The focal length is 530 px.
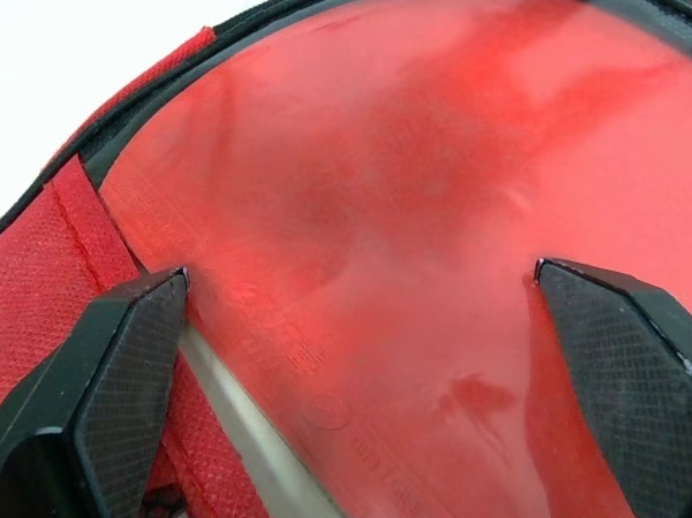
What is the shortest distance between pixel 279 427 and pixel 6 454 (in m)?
0.049

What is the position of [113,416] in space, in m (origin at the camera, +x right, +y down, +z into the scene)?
(-0.030, 0.021, 0.067)

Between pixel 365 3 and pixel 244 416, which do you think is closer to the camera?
pixel 244 416

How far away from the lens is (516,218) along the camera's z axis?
115 millimetres

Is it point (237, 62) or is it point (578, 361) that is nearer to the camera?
point (578, 361)

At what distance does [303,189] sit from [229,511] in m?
0.067

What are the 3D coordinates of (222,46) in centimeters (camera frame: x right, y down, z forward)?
(-3.3, -5.8, 13.8)

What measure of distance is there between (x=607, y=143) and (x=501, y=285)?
44 mm

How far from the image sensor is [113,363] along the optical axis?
67 mm

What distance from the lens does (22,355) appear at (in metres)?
0.096

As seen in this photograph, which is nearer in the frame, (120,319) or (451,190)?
(120,319)

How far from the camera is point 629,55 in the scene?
0.132 meters

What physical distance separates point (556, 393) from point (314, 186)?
0.064m

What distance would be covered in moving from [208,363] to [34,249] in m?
0.049

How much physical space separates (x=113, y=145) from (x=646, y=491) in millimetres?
124

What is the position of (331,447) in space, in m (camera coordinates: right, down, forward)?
(-0.003, 0.033, 0.094)

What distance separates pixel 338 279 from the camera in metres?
0.109

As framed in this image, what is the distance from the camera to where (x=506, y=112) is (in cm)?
12.6

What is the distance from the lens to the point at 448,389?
9.9cm

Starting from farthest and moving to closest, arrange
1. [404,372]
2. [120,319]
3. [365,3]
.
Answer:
[365,3] > [404,372] > [120,319]

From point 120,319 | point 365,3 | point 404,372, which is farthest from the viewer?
point 365,3

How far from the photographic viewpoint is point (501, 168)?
0.392 ft

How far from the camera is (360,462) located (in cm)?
9.3
